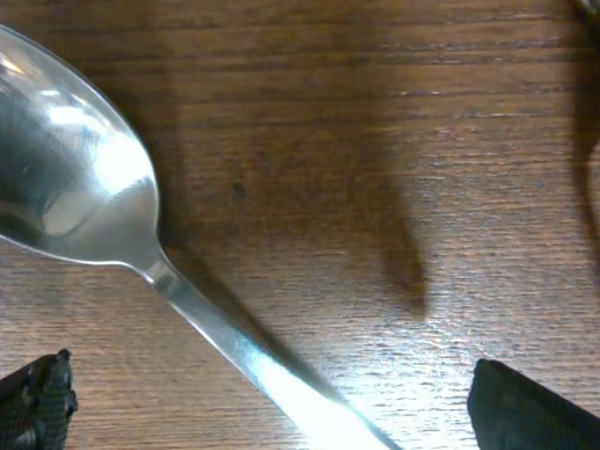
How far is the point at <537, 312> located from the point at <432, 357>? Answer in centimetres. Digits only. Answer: 2.9
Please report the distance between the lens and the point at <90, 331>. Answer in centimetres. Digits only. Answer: 11.1
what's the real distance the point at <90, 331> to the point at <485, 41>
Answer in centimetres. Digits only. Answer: 11.9
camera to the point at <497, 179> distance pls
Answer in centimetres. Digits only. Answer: 10.9
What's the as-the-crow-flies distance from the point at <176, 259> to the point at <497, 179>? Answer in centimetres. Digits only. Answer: 8.1
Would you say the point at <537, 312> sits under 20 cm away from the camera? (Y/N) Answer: Y
